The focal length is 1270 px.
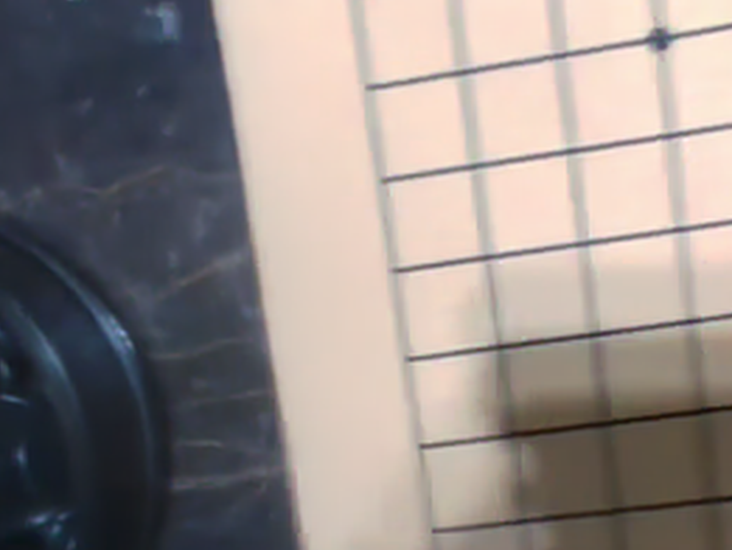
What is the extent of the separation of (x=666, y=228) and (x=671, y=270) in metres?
0.010

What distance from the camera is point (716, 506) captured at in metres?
0.310

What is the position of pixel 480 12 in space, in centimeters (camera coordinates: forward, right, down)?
(31.0, 2.8, -6.3)

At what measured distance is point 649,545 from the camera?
1.029 ft

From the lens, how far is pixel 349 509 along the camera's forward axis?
32.6 centimetres

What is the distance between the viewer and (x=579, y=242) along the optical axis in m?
0.310

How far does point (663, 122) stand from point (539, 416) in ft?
0.256

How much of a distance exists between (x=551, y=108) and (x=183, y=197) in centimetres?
9.5

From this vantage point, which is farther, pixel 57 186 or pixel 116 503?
pixel 57 186

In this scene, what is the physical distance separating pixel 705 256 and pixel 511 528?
0.084 m

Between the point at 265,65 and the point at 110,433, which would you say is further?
the point at 265,65

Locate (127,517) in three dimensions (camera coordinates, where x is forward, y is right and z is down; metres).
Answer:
(0.309, -0.058, 0.059)

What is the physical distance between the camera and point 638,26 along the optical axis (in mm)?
304

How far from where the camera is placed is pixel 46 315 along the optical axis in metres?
0.295

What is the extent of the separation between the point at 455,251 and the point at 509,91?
4.1cm

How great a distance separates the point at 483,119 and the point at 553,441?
0.269ft

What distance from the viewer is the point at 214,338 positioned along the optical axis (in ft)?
1.076

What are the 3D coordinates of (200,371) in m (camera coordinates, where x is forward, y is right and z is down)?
(0.329, -0.043, 0.025)

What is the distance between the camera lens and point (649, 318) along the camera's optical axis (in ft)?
1.014

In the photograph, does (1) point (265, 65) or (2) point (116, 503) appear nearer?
(2) point (116, 503)

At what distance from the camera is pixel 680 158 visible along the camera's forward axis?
1.000 feet
